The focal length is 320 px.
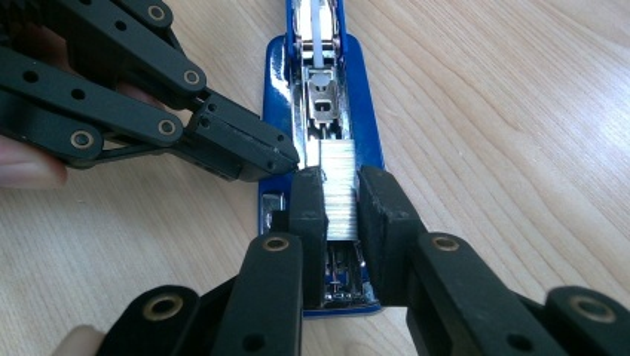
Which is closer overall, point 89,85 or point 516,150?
point 89,85

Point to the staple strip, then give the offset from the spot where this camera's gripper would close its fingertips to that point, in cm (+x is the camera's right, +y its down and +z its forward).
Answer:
[339, 190], offset (-0.1, -0.3, -1.7)

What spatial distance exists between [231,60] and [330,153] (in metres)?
0.105

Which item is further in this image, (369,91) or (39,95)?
(369,91)

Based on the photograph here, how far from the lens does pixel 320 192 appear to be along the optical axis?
0.083m

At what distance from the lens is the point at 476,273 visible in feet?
0.195

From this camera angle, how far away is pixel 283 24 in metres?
0.180

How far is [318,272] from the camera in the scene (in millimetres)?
74

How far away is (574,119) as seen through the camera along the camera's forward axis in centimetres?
16.6

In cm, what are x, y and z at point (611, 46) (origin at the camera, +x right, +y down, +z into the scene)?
(16.8, -7.4, 18.2)

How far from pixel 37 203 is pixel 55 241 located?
0.067 feet

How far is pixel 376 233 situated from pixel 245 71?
0.126m

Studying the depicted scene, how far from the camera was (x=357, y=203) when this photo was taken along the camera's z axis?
9.4 cm

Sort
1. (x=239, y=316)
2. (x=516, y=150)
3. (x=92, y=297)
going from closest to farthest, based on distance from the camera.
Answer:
(x=239, y=316), (x=92, y=297), (x=516, y=150)

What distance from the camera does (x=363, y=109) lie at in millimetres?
152

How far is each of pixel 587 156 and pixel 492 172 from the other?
5.1 centimetres

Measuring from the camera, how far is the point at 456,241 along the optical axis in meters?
0.070

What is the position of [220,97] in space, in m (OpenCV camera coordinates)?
(-0.032, -0.028, 0.112)

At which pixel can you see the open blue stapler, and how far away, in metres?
(324,82), 0.130 metres
